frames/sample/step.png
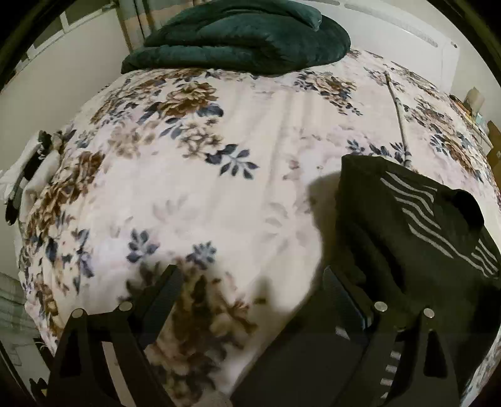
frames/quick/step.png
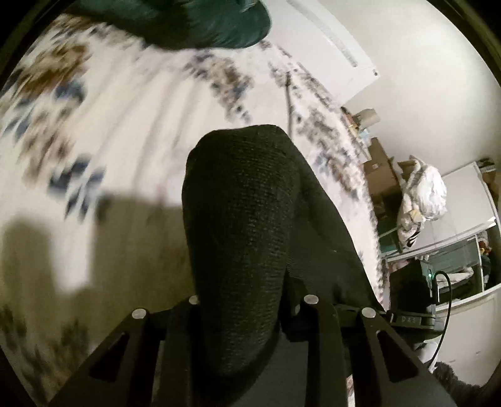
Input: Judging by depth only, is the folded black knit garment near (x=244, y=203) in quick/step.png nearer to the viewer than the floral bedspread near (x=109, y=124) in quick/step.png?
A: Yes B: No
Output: A: Yes
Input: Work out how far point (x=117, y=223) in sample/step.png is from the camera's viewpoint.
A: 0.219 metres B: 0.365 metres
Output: A: 0.219 metres
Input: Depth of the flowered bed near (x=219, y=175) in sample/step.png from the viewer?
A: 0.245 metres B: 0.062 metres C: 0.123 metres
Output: A: 0.245 metres
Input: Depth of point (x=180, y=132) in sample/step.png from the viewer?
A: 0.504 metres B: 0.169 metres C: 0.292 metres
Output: C: 0.292 metres
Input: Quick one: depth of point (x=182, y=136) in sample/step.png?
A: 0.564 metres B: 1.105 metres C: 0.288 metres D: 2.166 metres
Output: C: 0.288 metres
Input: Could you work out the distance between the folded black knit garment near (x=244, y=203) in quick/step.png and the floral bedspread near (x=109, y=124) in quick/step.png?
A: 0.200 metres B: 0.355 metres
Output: A: 0.200 metres
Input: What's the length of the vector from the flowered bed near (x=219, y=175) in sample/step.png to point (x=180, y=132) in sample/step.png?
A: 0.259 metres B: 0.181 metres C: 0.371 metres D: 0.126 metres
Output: D: 0.126 metres
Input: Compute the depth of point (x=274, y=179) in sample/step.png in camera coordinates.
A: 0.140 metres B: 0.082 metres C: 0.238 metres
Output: C: 0.238 metres
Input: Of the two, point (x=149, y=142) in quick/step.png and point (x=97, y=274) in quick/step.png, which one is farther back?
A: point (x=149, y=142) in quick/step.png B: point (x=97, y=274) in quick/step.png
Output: A: point (x=149, y=142) in quick/step.png
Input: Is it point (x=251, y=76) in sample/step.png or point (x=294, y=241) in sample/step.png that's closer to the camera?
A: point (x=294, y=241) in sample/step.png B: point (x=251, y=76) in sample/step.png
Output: A: point (x=294, y=241) in sample/step.png
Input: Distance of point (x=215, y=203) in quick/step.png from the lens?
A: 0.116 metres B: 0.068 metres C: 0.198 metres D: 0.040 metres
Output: B: 0.068 metres
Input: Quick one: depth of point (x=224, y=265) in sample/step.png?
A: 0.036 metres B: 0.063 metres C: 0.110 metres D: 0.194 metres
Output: D: 0.194 metres
